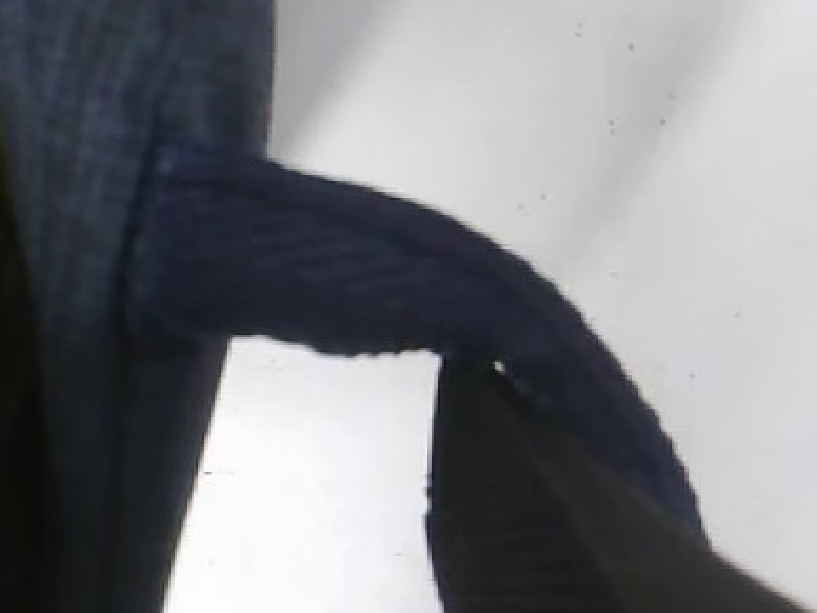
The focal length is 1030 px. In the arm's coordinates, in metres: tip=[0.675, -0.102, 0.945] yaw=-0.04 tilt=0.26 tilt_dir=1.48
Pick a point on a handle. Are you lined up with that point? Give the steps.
Handle: pixel (420, 274)
Spot straight below the gripper: (228, 218)
Error right in the picture ≈ 0.016 m
Error up in the picture ≈ 0.023 m (measured parallel to the ground, though from here the point appears below the landing spot)
Picture right, in the arm's axes = (cos(yaw), sin(yaw)) = (cos(-0.04), sin(-0.04)) = (0.999, -0.040)
Picture up, in the arm's axes = (-sin(yaw), cos(yaw)) = (0.040, 0.999)
Move = error right × picture right + error up × picture up = 0.016 × (0.999, -0.040) + 0.023 × (0.040, 0.999) = (0.017, 0.022) m
Goal = tip + move = (0.675, -0.102) + (0.017, 0.022) = (0.692, -0.080) m
Length of the move = √(0.017² + 0.022²) = 0.028 m
Lined up (within 0.02 m)? 0.028 ≥ 0.02, so no
